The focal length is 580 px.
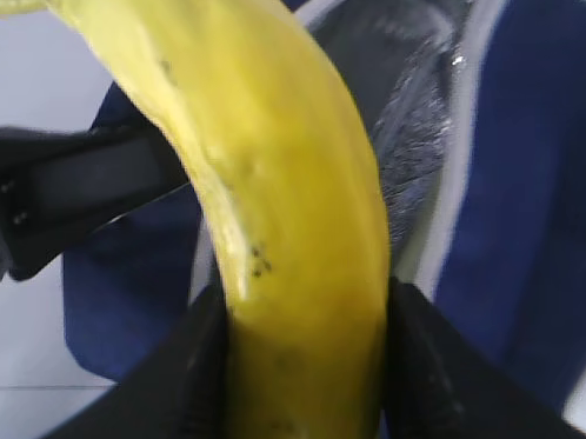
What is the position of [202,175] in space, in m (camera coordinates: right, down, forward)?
(-0.015, -0.007, 0.098)

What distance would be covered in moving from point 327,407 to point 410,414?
14 mm

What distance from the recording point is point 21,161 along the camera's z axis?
0.22 meters

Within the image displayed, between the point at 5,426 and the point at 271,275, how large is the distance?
1338mm

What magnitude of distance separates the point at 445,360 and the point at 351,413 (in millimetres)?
24

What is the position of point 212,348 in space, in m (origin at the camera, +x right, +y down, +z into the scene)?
(-0.013, 0.021, 0.094)

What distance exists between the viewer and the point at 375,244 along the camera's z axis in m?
0.10

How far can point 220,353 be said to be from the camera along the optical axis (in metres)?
0.10

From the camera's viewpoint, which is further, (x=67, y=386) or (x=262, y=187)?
(x=67, y=386)

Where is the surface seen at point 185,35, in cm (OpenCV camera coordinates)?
(-1.8, -3.0, 9.5)

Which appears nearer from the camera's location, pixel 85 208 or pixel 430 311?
pixel 430 311

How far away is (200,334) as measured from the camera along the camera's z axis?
0.10m

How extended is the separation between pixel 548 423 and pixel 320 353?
38 millimetres

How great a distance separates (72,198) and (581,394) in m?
0.28

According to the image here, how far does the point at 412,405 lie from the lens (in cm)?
9.4

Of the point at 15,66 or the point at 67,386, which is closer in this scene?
the point at 15,66

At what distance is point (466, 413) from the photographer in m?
0.07

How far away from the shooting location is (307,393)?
0.327 feet

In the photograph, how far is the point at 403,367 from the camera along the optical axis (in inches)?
3.89

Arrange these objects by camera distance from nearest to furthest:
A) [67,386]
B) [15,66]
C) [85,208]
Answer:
[85,208] < [15,66] < [67,386]

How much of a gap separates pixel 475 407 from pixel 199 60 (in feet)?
0.22

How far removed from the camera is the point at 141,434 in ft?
0.23

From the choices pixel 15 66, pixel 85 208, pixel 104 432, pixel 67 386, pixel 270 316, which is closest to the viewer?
pixel 104 432
